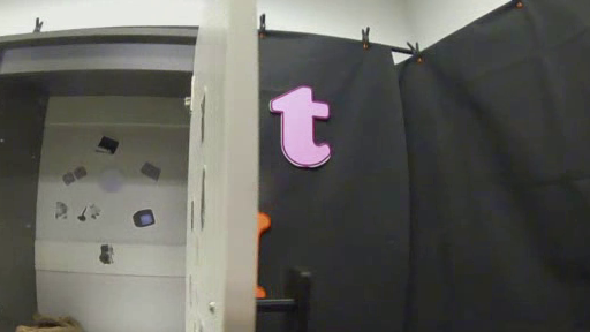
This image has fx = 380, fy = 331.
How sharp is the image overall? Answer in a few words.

Somewhat soft, with little fine detail.

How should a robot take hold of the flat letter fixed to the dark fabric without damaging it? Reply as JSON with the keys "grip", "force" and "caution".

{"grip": "pinch opposite edges of the letter", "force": "light", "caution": "ease it away slowly so it doesn't bend and the fabric isn't pulled down"}

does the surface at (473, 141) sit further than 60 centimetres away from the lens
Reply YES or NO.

YES

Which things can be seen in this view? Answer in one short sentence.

There is a pale cabinet with its door open and small dark pictures or stickers inside, black fabric held up by clips, a pink letter t, and a partly hidden orange shape.

